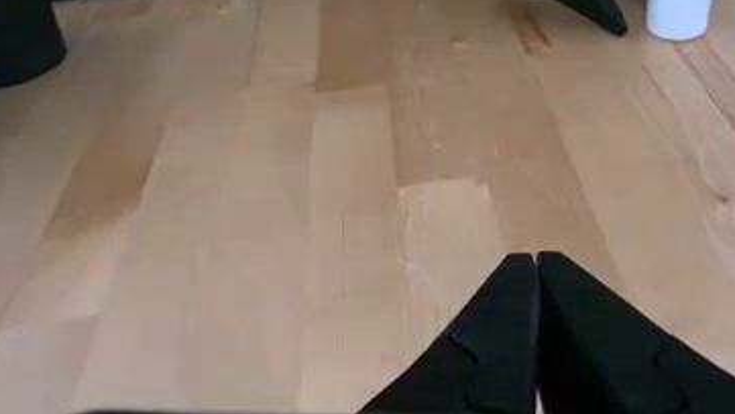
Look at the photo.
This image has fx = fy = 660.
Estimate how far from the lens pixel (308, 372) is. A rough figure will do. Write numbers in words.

Twenty-eight centimetres

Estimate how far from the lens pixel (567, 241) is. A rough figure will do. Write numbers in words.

Thirty centimetres

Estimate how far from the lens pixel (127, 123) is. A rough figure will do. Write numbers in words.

Forty-four centimetres

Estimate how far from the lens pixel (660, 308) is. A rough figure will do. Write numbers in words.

Twenty-seven centimetres

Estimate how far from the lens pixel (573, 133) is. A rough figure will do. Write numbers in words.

Thirty-six centimetres

